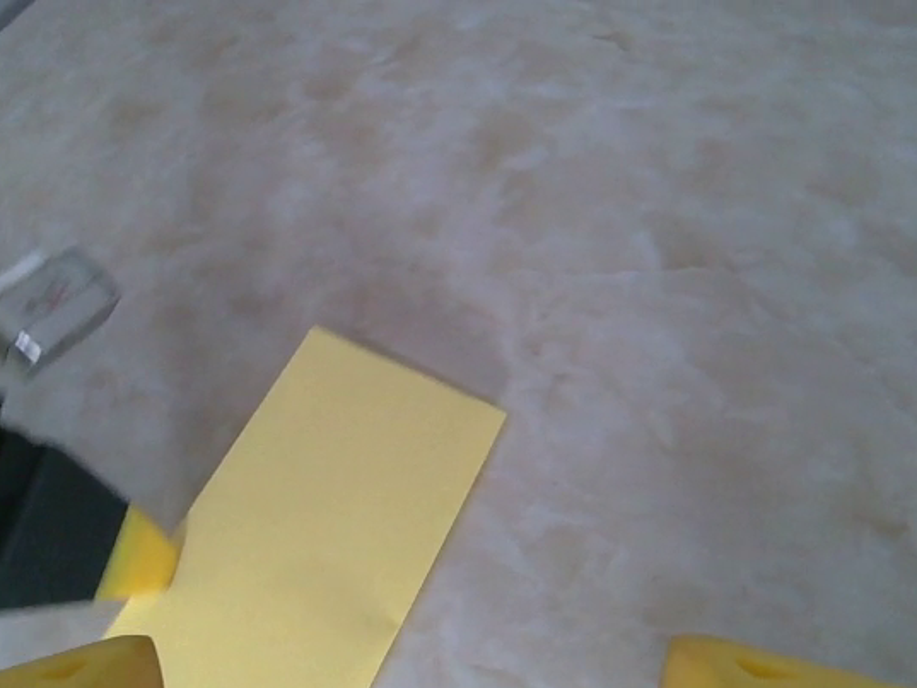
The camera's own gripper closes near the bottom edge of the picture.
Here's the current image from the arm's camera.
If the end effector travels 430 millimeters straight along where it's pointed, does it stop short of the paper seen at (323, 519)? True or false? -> False.
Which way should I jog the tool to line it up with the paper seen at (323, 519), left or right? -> Left.
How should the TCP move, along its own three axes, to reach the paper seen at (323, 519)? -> Left: 37 millimeters / down: 94 millimeters / forward: 174 millimeters.
